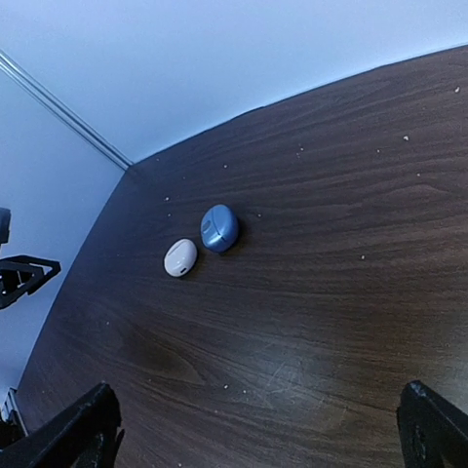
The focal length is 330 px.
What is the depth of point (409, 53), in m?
0.379
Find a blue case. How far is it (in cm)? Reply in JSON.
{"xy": [220, 223], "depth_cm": 36.8}
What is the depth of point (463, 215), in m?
0.218
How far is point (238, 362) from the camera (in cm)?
27.7
